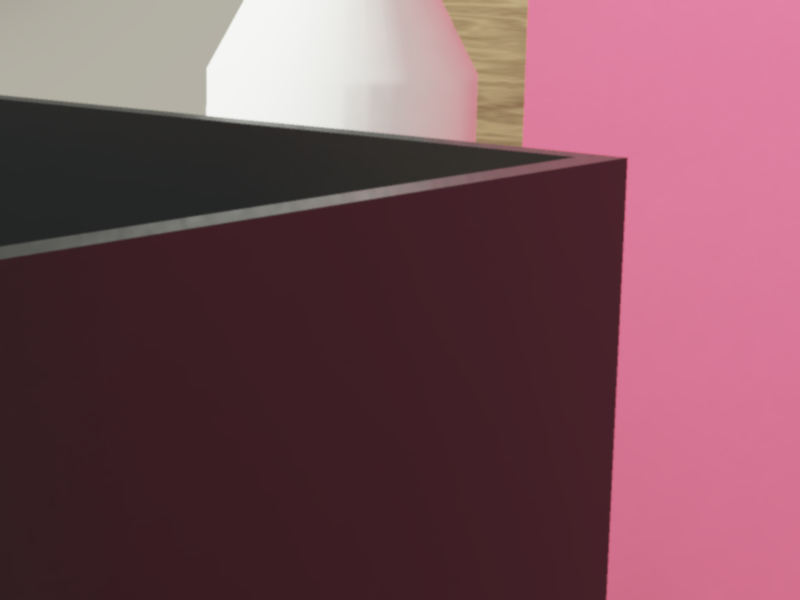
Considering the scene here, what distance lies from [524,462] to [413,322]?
0.070 m

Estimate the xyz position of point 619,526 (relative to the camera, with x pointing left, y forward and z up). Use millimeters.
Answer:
(-112, 1056, -116)

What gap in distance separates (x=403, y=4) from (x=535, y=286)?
0.148 m

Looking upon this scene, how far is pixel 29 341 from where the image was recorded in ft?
1.244

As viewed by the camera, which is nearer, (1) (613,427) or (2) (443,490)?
(2) (443,490)

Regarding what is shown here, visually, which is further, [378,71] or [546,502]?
[378,71]

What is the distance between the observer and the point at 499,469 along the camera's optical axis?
52.5 centimetres

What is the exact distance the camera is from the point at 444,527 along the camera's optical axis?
507mm

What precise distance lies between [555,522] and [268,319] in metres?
0.145

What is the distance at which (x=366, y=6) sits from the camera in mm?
637

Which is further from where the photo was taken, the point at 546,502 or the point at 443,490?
the point at 546,502

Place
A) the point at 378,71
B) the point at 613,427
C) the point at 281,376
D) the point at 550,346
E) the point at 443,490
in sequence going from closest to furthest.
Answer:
1. the point at 281,376
2. the point at 443,490
3. the point at 550,346
4. the point at 613,427
5. the point at 378,71

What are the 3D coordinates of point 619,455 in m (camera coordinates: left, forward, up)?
(-0.112, 1.052, -0.079)

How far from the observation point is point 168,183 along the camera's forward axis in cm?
64.2

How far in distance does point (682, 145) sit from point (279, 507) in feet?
1.872

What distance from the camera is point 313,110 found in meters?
0.630

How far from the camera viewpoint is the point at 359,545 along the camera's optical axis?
0.477m

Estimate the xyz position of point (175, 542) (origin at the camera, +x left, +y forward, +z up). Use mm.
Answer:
(46, 421, -49)

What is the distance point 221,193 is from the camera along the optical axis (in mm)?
630

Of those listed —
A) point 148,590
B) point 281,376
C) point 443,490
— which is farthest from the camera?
point 443,490

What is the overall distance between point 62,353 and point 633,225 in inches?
26.30

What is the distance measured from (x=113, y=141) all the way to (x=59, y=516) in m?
0.278

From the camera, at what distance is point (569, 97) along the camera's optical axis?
1080 mm
